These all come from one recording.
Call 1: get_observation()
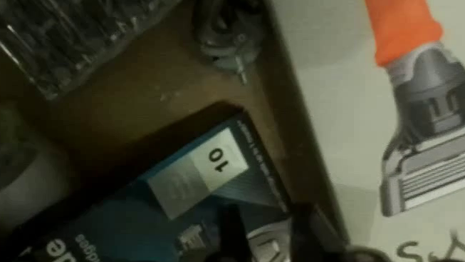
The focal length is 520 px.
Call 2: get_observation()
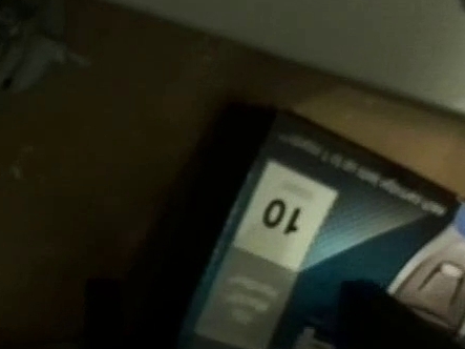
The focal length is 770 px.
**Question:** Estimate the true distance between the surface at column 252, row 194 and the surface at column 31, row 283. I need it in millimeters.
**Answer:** 55 millimeters

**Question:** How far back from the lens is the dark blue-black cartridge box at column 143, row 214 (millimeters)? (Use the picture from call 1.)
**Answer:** 190 millimeters

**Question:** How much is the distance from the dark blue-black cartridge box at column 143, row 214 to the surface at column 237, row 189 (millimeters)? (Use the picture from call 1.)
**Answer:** 36 millimeters

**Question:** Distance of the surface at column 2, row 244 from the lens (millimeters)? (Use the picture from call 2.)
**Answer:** 159 millimeters

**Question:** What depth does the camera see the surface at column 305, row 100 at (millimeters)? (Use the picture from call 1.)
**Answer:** 180 millimeters

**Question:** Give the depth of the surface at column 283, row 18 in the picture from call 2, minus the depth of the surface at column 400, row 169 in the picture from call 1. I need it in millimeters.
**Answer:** -73 millimeters

